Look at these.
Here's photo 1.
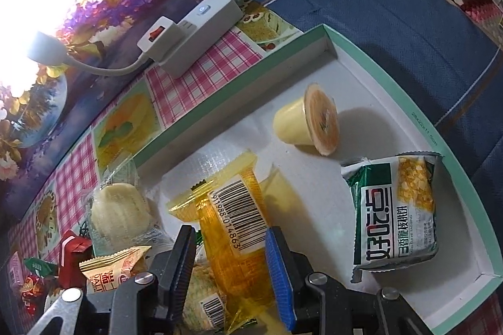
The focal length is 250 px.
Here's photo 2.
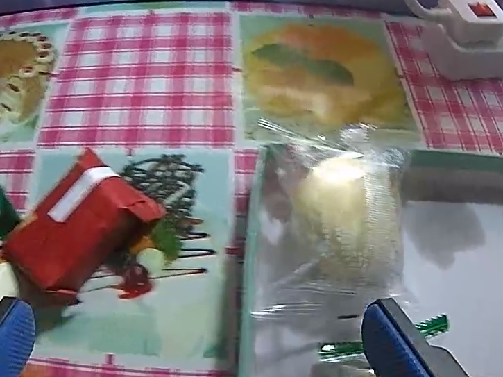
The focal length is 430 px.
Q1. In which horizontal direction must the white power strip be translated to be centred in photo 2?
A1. left

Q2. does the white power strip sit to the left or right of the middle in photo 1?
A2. left

